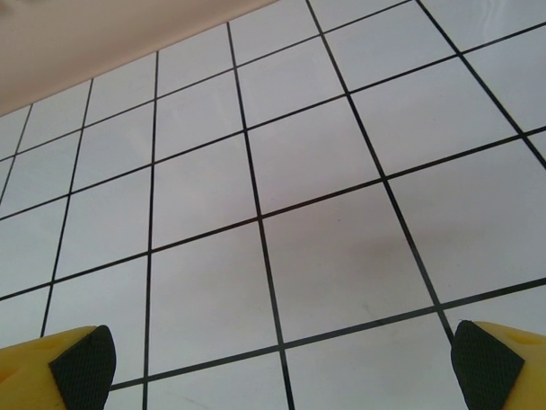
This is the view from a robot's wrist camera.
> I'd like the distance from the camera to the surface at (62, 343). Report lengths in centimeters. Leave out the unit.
7.9
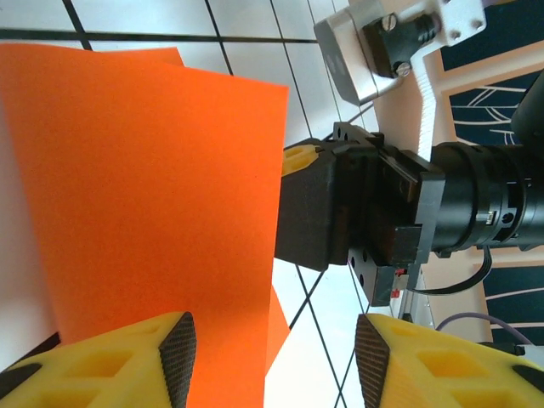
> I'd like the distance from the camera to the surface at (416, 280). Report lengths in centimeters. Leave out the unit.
15.5
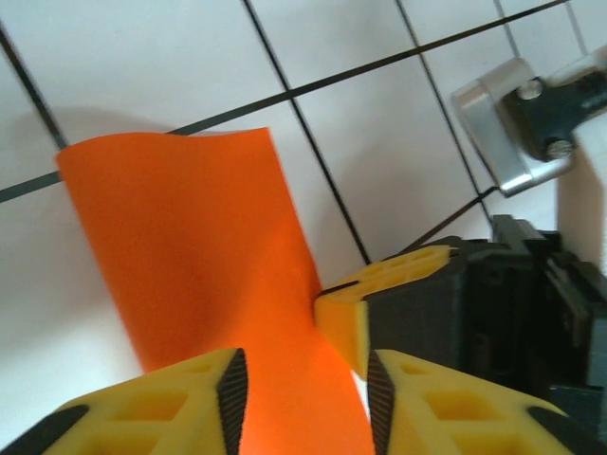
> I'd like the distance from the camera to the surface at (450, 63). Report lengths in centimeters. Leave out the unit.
24.0
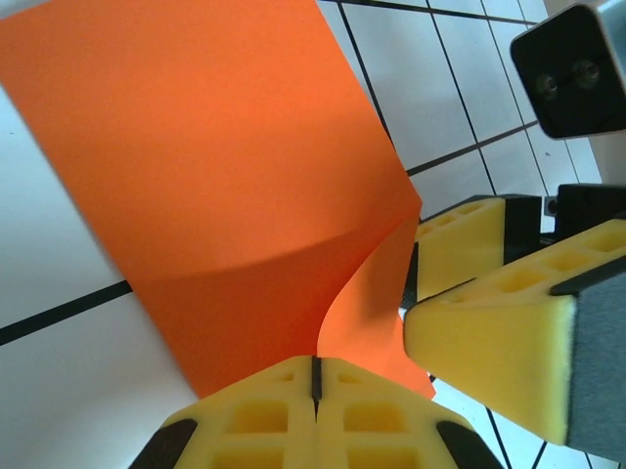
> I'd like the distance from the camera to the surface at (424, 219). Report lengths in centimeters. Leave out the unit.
21.6
